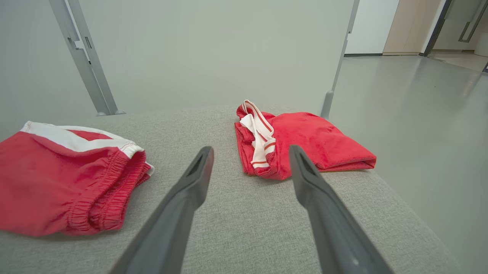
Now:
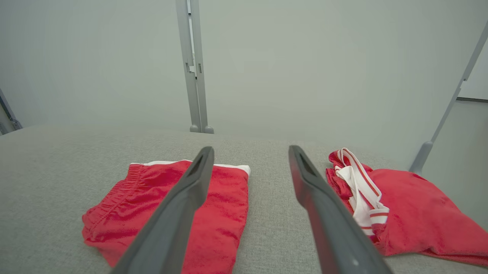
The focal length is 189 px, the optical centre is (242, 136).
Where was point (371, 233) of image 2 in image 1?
[269, 165]
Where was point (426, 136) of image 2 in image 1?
[326, 87]
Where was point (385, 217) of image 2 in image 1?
[273, 146]
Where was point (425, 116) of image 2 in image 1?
[323, 69]
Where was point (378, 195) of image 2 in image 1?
[271, 131]
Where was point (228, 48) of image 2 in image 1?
[118, 14]
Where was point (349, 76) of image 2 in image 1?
[255, 38]
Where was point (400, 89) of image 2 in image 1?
[300, 46]
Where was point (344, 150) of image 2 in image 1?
[247, 102]
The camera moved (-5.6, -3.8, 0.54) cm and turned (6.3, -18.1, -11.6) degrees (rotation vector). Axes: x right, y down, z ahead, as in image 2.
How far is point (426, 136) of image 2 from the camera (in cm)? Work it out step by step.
In image 1: (326, 87)
Lens distortion: too large to triangulate
Estimated depth ≈ 76.1 cm
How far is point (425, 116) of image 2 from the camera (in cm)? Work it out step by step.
In image 1: (323, 69)
Lens distortion: too large to triangulate
Estimated depth ≈ 72.1 cm
